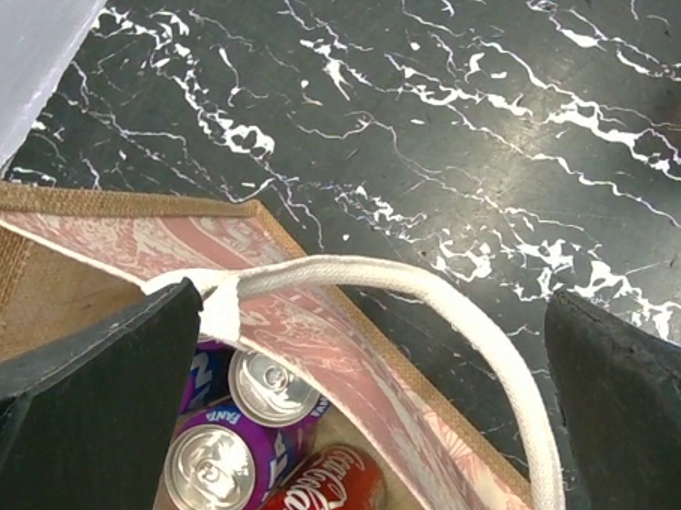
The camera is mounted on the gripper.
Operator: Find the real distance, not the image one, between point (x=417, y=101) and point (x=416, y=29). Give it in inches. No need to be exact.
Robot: 2 in
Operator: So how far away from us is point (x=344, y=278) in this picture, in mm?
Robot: 271 mm
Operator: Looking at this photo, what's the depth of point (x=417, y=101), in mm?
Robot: 439 mm
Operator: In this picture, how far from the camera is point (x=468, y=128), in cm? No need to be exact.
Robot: 43 cm
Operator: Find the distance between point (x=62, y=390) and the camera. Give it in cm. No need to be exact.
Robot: 9 cm
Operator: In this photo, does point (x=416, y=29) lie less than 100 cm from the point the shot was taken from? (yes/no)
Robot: Yes
